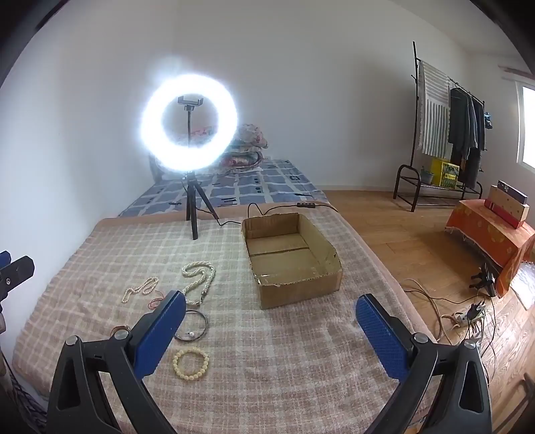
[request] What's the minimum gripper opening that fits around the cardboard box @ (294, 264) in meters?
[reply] 0.192m.
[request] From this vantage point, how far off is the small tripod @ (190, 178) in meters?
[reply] 0.579m.
